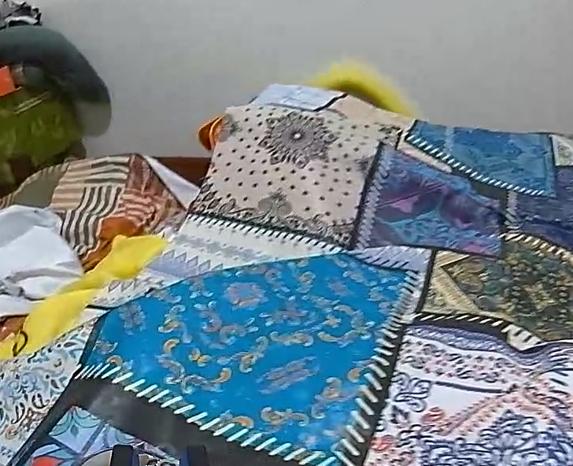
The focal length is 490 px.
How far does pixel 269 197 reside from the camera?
0.640m

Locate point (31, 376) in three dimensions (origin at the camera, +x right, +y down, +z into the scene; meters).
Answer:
(-0.201, 0.111, 0.336)

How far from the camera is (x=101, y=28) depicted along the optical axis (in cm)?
155.7

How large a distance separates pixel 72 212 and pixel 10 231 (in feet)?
0.482

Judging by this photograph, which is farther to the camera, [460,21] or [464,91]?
[464,91]

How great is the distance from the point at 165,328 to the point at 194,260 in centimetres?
25.3

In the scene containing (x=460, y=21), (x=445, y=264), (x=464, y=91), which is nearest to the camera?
(x=445, y=264)

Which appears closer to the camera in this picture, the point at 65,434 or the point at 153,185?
the point at 65,434

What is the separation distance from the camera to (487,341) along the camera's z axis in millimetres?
346

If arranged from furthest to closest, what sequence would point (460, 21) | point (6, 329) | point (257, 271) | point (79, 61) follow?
1. point (79, 61)
2. point (460, 21)
3. point (6, 329)
4. point (257, 271)

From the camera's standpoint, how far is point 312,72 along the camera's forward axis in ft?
4.890

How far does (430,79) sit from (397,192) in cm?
89.5

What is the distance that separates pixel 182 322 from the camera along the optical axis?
36.3cm

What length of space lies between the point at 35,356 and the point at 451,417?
1.047 feet

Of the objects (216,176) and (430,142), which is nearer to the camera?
(216,176)

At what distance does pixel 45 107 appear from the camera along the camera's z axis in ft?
5.029

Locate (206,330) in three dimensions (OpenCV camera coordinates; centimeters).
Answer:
(-6.1, 7.4, 36.4)

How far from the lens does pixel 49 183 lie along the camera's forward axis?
1.106 m

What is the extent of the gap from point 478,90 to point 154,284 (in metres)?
1.221

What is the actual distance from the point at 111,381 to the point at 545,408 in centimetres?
29.3

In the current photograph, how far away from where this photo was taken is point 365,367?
0.332m

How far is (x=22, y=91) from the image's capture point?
1.416 meters

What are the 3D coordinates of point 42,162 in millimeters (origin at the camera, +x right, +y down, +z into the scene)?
(-825, -277, 1539)
